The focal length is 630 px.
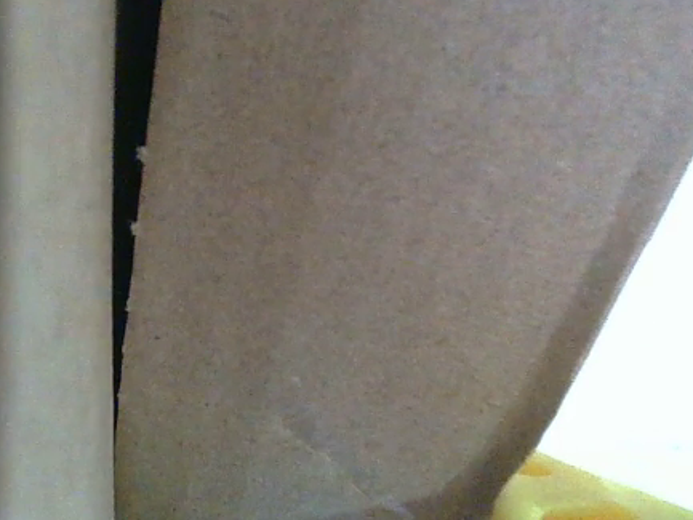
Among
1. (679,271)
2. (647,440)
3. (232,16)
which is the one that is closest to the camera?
(232,16)

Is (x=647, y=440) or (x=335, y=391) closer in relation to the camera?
(x=335, y=391)

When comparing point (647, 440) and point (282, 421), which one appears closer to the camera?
point (282, 421)

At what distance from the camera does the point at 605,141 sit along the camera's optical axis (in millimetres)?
56

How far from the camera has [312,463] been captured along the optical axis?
6.7 cm

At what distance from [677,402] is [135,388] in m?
0.274

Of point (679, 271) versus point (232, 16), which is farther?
point (679, 271)

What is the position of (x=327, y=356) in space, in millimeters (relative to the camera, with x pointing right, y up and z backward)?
(-2, -9, -63)

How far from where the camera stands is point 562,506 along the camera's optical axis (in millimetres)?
71

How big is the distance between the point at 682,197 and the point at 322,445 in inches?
8.39

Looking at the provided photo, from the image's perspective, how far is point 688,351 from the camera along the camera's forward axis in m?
0.268

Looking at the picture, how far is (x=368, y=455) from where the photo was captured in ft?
0.221

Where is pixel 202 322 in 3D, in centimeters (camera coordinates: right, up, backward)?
(-1.4, -0.6, -6.0)

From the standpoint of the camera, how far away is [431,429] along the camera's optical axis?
6.6cm

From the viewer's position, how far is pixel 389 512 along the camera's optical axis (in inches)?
2.78

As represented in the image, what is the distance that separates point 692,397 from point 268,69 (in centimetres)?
28.3

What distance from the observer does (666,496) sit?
0.306 m

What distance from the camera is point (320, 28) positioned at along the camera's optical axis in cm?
5.0

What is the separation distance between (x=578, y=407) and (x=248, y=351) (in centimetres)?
24.7

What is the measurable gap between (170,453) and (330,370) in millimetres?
19

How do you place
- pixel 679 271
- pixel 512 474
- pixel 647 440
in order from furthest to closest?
pixel 647 440
pixel 679 271
pixel 512 474

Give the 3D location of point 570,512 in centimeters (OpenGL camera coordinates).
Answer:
(2.4, -2.7, -7.0)

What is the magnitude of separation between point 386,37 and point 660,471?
0.997 feet
